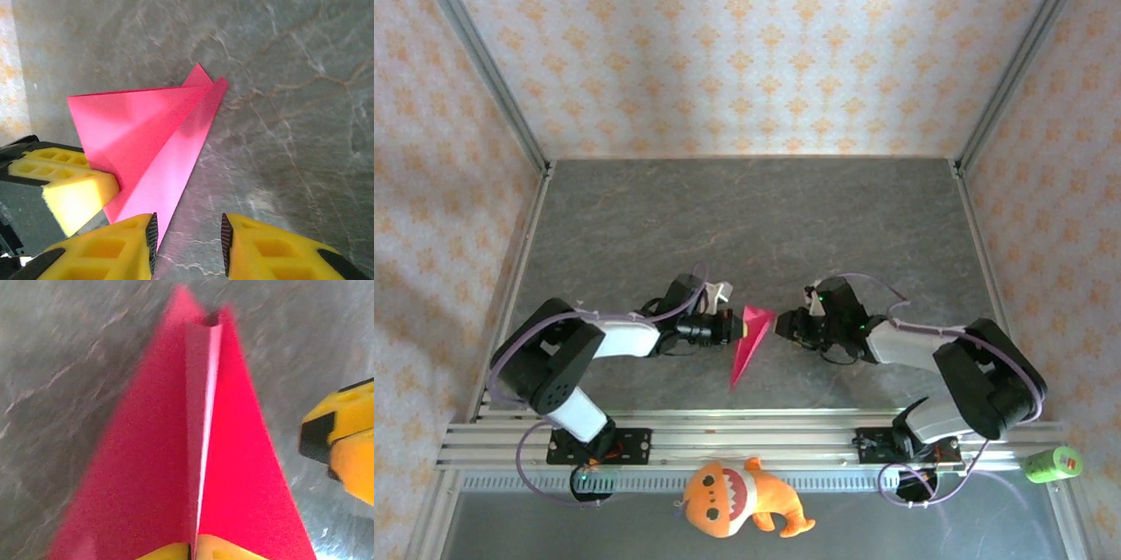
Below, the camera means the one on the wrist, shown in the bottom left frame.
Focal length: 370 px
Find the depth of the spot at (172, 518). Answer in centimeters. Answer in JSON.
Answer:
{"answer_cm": 12.1}
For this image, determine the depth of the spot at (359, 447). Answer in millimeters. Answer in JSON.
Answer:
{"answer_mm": 117}
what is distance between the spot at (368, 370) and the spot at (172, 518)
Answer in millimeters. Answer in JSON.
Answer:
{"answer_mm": 226}
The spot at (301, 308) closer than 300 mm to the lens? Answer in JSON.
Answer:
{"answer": true}
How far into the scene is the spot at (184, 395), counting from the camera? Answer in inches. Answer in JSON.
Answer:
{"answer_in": 5.0}
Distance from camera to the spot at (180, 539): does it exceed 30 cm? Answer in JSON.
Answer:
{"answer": false}
